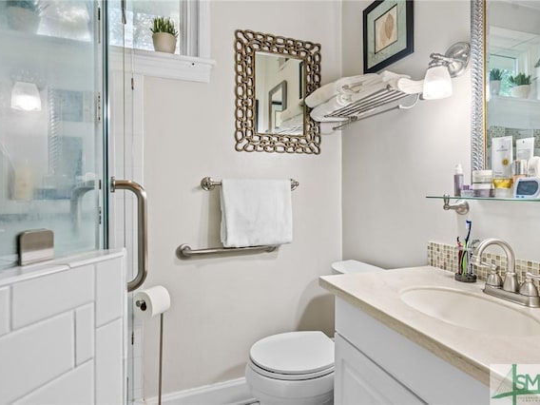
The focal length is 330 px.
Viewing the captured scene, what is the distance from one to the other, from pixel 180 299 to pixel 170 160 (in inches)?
27.4

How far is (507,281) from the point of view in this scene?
91cm

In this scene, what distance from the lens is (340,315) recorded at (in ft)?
3.45

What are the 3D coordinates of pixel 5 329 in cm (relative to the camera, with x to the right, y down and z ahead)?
(-34, 16, 43)

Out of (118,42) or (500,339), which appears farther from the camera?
(118,42)

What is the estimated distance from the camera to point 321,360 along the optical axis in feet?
4.58

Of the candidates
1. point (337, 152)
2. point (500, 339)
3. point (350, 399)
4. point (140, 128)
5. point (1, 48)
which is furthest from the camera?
point (337, 152)

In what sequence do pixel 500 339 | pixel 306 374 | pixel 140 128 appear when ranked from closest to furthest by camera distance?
pixel 500 339, pixel 306 374, pixel 140 128

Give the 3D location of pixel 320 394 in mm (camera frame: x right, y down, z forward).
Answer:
(205, 766, 1299)

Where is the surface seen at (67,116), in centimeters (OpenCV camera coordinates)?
(-37, -16, 62)

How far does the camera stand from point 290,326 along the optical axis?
1.87 meters

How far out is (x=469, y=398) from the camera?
61cm

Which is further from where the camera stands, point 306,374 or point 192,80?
point 192,80

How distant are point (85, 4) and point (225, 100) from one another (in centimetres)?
107

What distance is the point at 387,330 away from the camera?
0.83m

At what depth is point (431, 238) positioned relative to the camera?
131cm

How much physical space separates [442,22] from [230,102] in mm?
1026

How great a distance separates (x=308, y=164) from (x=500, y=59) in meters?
1.05

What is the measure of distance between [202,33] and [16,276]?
5.09 feet

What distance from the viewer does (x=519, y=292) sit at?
0.88 metres

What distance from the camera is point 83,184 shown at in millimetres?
653

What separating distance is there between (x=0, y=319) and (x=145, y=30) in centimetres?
167

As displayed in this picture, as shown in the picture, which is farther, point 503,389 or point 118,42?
point 118,42
